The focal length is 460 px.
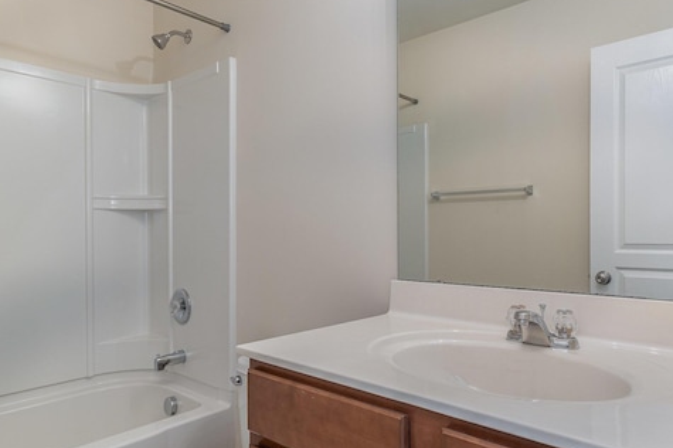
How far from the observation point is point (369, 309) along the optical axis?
4.78 feet

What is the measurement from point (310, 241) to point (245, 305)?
1.53 ft

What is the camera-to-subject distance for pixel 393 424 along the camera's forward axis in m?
0.71

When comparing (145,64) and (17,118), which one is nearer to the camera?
(17,118)

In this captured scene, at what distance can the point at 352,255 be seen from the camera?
1.51m

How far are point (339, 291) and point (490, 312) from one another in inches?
21.5

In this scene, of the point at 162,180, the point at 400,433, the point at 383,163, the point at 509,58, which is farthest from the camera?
the point at 162,180

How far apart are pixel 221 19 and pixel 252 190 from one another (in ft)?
2.67

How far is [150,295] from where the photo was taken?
243cm

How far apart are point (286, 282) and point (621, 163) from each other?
1153 mm

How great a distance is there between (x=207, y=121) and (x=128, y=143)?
0.60 metres

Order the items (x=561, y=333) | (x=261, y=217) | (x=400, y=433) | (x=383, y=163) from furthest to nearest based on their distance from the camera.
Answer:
(x=261, y=217)
(x=383, y=163)
(x=561, y=333)
(x=400, y=433)

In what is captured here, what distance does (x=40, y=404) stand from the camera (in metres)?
2.02

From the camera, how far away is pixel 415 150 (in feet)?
4.55

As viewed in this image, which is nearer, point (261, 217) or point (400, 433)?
point (400, 433)

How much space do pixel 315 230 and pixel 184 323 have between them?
3.13 feet

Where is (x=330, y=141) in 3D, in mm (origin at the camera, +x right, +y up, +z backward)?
(-17, 285, -1582)

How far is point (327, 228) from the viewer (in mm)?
1581

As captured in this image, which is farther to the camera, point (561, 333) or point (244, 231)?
point (244, 231)

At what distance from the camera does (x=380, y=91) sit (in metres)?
1.45

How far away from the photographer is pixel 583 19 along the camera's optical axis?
3.57 ft

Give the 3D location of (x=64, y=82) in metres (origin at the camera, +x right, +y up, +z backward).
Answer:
(-1.25, 0.65, -2.19)

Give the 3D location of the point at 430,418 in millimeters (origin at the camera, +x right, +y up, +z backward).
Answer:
(144, -300, -685)
